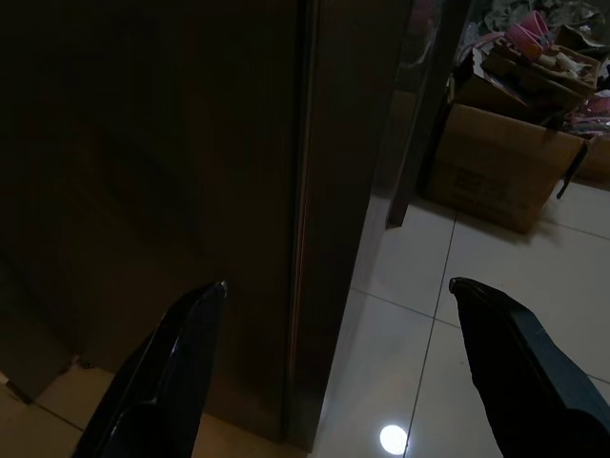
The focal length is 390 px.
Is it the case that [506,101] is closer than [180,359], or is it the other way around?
[180,359]

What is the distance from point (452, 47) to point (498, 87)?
303 mm

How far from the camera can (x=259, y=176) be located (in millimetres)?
299

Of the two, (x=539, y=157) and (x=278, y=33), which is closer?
(x=278, y=33)

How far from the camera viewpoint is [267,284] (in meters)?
0.391

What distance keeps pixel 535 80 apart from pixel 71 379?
1327 millimetres

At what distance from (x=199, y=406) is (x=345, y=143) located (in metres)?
0.198

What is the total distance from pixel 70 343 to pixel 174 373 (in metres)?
0.880

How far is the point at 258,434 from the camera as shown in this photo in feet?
2.493

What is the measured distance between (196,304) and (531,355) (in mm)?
71

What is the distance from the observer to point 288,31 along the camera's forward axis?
0.721 feet

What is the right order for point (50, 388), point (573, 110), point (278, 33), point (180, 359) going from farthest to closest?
point (573, 110), point (50, 388), point (278, 33), point (180, 359)

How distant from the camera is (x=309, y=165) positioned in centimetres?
27.6

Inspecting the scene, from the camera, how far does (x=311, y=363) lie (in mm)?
472

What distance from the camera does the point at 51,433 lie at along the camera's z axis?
2.461 feet

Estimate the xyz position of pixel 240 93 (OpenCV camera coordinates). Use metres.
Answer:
(-0.042, -0.086, 0.256)

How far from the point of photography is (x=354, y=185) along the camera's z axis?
0.277 m

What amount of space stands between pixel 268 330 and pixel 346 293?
139 mm

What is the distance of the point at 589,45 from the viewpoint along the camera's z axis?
4.116ft

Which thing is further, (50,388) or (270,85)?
(50,388)

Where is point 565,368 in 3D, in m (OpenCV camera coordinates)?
(0.048, 0.027, 0.072)

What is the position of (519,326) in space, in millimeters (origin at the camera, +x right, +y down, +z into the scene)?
(45, 21, 81)

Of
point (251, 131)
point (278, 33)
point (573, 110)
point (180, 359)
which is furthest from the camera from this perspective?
point (573, 110)
